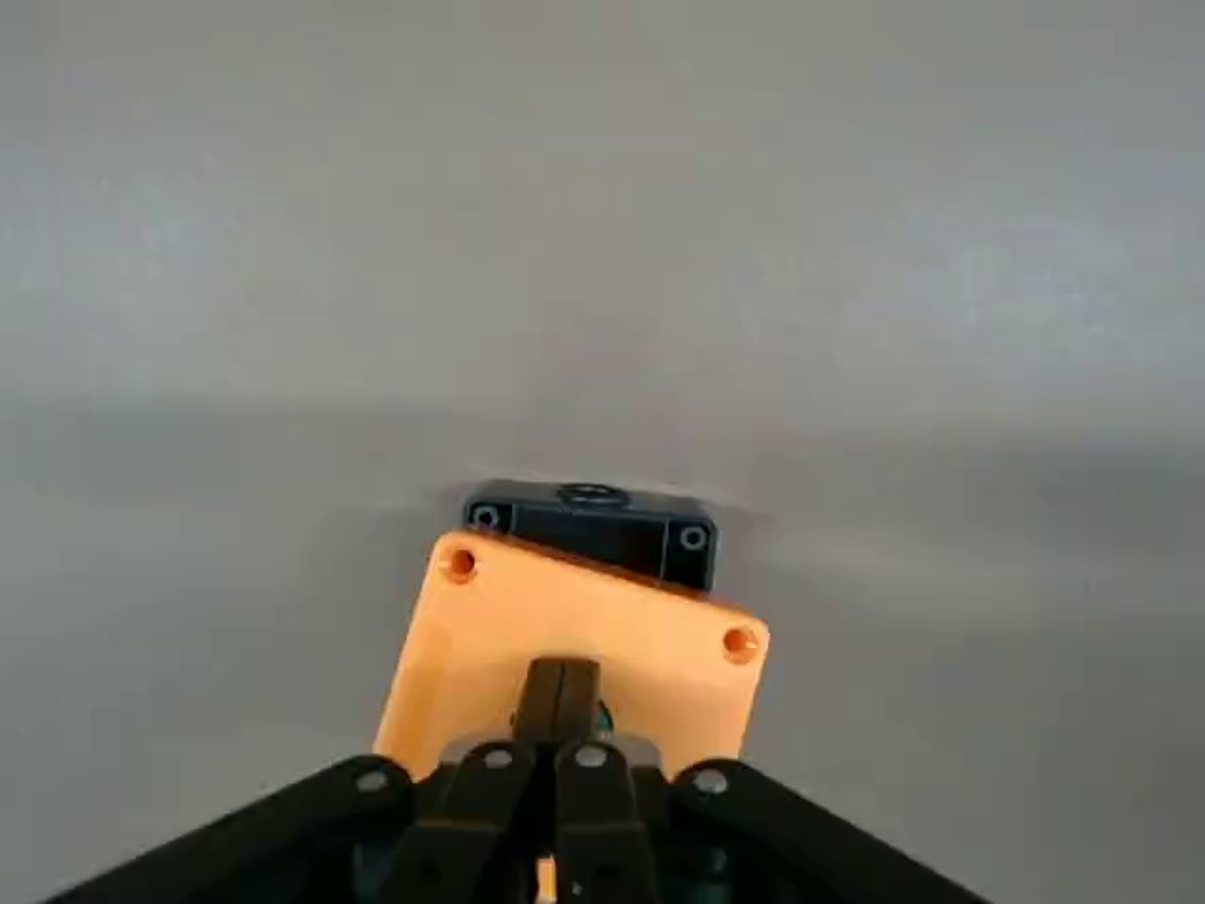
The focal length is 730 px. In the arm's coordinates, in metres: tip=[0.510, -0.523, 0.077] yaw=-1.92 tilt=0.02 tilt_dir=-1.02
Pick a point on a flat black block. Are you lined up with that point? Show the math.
Flat black block: at (590, 528)
Spot straight below the gripper: (580, 595)
Offset right in the image ~ 0.004 m
Offset up in the image ~ 0.028 m
Image right, in the arm's axes = (cos(yaw), sin(yaw)) = (cos(-1.92), sin(-1.92)) = (-0.342, -0.940)
Image up, in the arm's axes = (-sin(yaw), cos(yaw)) = (0.940, -0.342)
Move = offset right * image right + offset up * image up = 0.004 * (-0.342, -0.940) + 0.028 * (0.940, -0.342) = (0.025, -0.013) m
Target = tip + move = (0.510, -0.523) + (0.025, -0.013) = (0.535, -0.536) m
Distance to move = sqrt(0.025**2 + (-0.013)**2) = 0.028 m
Lined up (within 0.02 m)? 0.028 >= 0.02, so no
